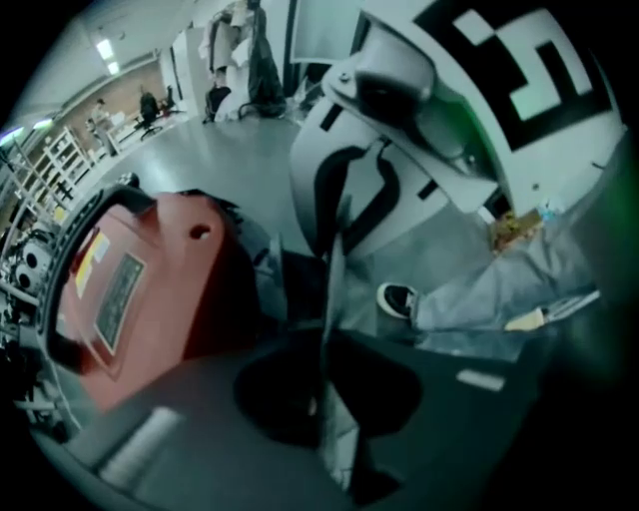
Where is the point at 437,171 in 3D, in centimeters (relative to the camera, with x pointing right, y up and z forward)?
(7.6, 5.5, 7.5)

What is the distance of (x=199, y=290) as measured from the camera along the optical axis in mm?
62

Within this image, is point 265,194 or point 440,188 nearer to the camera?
point 440,188

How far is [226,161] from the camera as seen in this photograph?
857 millimetres

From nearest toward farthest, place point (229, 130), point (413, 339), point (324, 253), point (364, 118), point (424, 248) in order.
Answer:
point (364, 118) < point (324, 253) < point (413, 339) < point (424, 248) < point (229, 130)

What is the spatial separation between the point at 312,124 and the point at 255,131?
5.229ft

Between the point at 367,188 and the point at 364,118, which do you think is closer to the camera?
the point at 364,118

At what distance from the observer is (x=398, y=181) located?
0.09m

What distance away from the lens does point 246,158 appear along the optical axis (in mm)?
879

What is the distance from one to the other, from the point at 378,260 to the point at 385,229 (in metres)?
0.53

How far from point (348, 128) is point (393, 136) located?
0.03m

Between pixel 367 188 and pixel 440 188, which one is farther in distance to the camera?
pixel 367 188

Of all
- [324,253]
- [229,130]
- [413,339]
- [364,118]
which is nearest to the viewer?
[364,118]

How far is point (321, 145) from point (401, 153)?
0.05 metres

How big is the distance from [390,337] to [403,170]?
52.0 cm

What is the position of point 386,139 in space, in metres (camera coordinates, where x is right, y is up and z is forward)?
(0.043, 0.075, 0.079)

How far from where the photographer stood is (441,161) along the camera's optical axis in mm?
71

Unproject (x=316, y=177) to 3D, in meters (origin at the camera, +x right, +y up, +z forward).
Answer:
(-0.003, 0.058, 0.104)

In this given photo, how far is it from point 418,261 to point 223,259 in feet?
2.48

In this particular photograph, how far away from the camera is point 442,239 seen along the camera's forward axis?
0.74m

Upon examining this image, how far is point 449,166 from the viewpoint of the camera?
2.77 inches

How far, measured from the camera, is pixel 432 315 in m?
0.39

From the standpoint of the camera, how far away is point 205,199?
11.2cm
